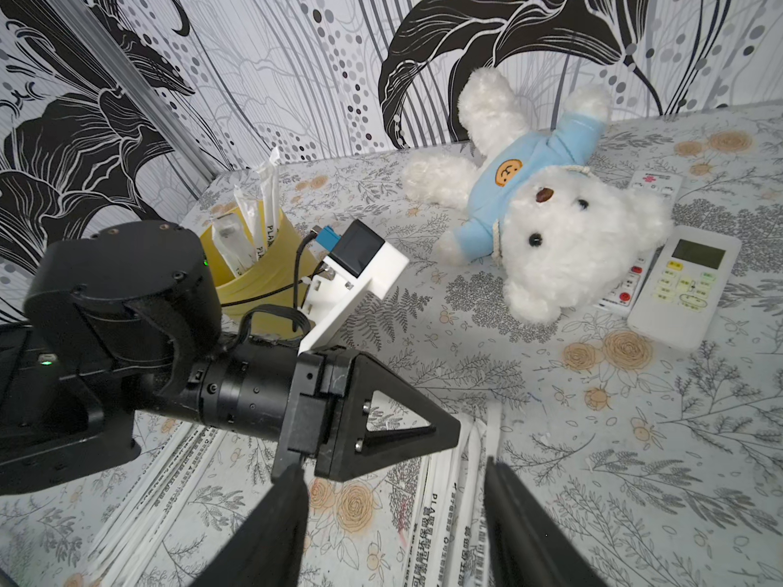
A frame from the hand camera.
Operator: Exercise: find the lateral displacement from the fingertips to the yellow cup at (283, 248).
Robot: Left 111 mm.
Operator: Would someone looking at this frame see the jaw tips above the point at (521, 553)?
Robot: Yes.
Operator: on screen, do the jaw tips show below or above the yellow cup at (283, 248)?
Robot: Below.
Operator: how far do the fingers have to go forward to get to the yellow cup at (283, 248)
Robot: 236 mm.
